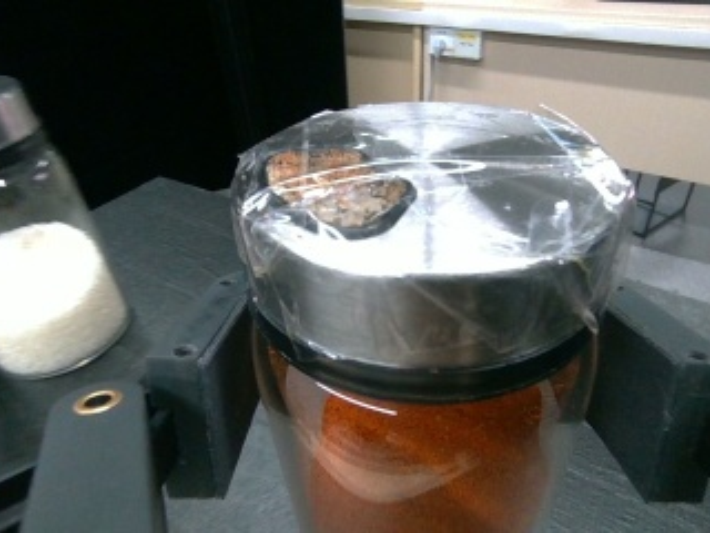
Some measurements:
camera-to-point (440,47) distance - 60.5 inches
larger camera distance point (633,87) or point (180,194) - point (633,87)
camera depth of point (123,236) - 13.4 inches
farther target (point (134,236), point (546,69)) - point (546,69)
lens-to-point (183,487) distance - 3.1 inches
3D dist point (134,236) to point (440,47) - 56.8 inches
